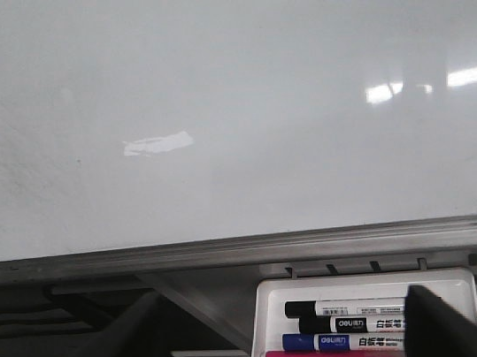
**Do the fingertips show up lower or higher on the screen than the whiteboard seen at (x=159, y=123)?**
lower

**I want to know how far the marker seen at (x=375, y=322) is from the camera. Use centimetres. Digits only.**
38.8

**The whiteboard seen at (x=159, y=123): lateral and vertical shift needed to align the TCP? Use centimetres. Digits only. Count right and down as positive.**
-7.8, -2.1

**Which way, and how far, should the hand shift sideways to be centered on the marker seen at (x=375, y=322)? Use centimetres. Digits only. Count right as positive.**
+8.4

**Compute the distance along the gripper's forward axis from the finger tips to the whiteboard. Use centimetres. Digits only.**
18.3

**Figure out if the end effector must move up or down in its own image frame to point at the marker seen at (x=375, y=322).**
down

